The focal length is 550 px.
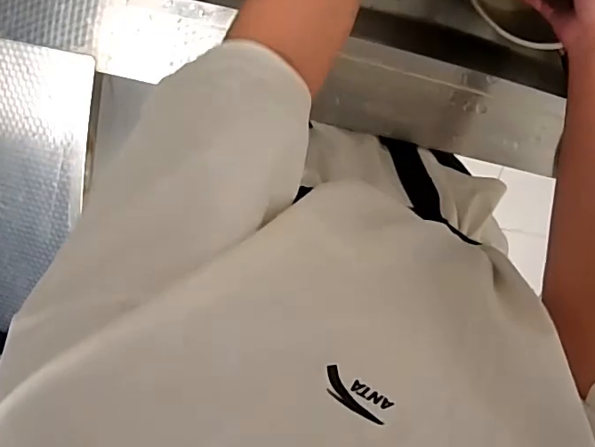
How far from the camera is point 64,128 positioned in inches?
24.72

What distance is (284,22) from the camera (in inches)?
13.56

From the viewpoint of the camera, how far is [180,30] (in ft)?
1.885

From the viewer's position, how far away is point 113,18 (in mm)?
563

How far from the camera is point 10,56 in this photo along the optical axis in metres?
0.580

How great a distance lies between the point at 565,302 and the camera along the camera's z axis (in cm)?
41.9
